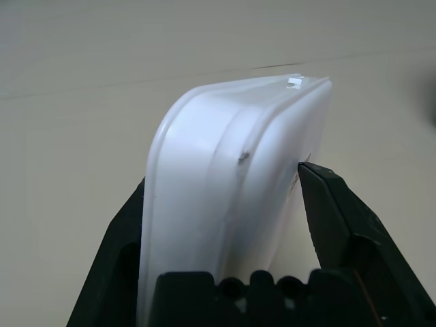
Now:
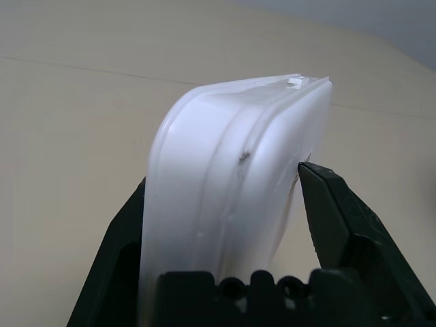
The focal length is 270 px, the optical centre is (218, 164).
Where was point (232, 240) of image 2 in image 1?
moved
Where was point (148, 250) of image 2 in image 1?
moved
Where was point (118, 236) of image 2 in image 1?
on the gripper
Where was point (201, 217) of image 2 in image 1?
moved
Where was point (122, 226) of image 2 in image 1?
on the gripper
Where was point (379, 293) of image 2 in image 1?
on the gripper
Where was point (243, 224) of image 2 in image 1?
moved
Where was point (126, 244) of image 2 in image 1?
on the gripper
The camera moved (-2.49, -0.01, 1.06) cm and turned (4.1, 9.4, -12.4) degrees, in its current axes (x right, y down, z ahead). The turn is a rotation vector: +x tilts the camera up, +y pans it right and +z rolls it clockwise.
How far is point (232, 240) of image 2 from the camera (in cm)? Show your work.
In image 1: it moved, so can't triangulate
Depth ≈ 8.3 cm
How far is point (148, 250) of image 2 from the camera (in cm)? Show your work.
In image 1: it moved, so can't triangulate
Depth ≈ 7.9 cm
